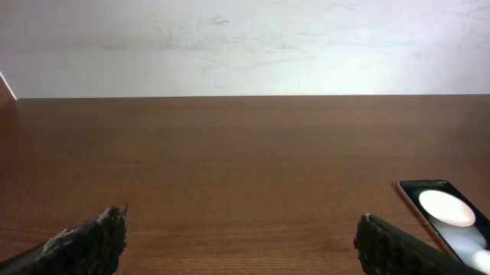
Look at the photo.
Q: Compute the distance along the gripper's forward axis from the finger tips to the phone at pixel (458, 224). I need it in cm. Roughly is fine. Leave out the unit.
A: 14
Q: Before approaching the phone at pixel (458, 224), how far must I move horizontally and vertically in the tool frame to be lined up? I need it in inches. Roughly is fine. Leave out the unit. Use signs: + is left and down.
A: (-10, 6)
